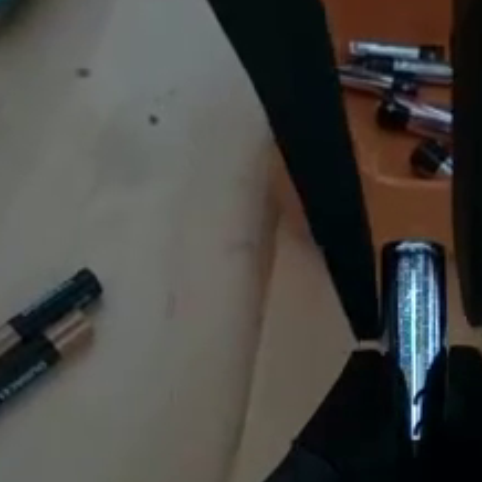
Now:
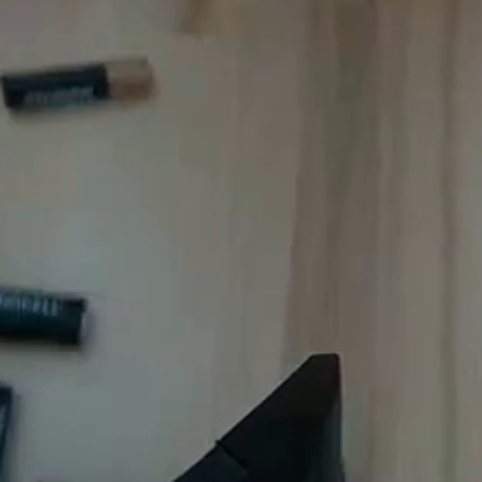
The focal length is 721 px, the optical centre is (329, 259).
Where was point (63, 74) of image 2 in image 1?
out of view
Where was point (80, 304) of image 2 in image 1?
out of view
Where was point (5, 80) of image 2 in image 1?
out of view
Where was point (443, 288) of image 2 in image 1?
out of view
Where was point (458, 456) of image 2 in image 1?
out of view
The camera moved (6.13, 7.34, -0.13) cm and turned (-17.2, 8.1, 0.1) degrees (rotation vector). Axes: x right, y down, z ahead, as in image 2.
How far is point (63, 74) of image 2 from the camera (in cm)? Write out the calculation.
In image 1: out of view, so can't triangulate
Depth ≈ 21.0 cm
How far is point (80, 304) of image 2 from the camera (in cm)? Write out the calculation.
In image 1: out of view, so can't triangulate
Depth ≈ 18.6 cm
